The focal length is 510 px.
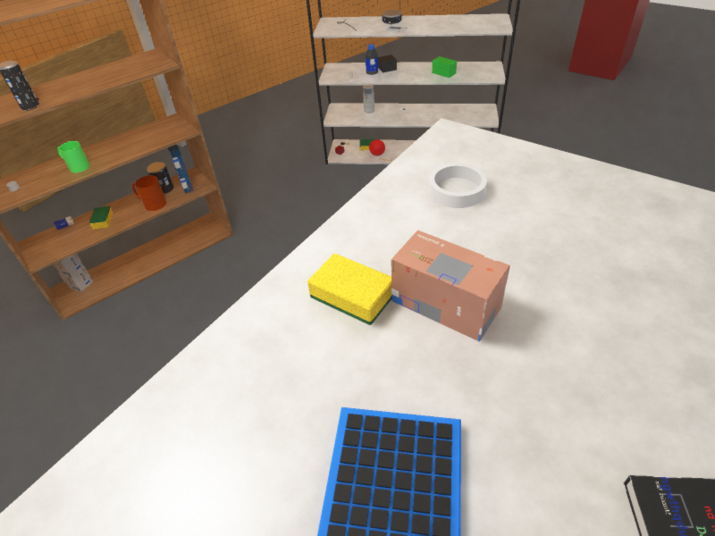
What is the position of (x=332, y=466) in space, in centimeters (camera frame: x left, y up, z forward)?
(2.5, -20.0, 51.3)

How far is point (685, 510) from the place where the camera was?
460 millimetres

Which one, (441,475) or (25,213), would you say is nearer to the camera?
(441,475)

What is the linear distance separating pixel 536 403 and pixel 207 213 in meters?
2.06

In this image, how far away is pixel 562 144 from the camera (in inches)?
103.31

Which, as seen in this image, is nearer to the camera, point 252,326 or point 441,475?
point 441,475

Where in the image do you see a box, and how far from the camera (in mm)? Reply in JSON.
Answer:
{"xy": [449, 283], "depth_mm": 594}

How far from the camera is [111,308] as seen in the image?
78.23 inches

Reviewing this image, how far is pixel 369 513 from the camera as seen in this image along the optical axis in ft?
1.57

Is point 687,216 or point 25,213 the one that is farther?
point 25,213

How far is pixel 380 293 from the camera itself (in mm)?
651

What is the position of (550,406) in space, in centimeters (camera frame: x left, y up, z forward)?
(-21.2, -15.3, 56.1)

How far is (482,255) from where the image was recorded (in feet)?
2.04

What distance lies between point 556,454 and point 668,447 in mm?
115

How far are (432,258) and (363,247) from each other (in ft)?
0.53

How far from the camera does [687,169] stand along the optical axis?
7.907 ft

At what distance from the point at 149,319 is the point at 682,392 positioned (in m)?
1.79

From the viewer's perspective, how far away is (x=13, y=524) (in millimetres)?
505

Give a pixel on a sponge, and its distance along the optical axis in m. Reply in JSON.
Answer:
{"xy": [351, 288], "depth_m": 0.661}
